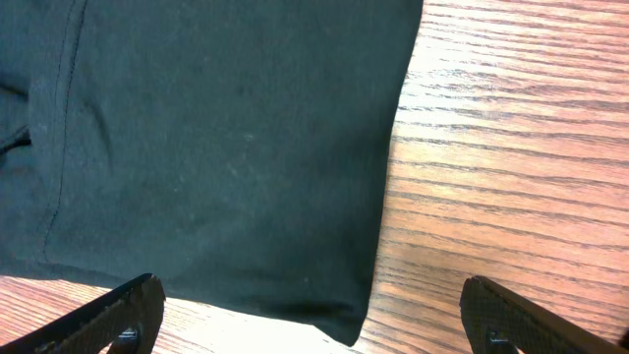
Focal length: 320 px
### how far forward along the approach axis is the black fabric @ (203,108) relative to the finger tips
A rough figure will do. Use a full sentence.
The gripper's remaining advance to be level with the black fabric is 116mm.

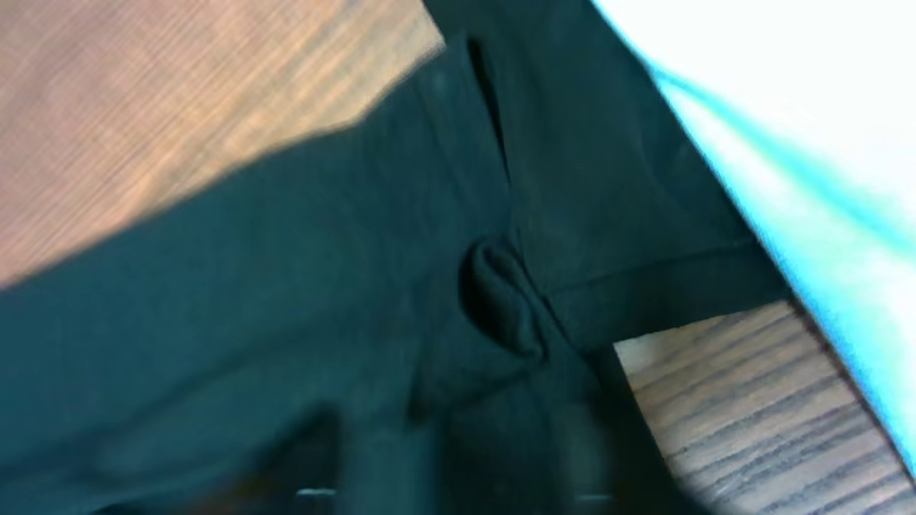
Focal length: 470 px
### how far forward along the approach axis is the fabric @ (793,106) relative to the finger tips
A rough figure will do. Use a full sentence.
The gripper's remaining advance to be level with the fabric @ (793,106) is 43mm.

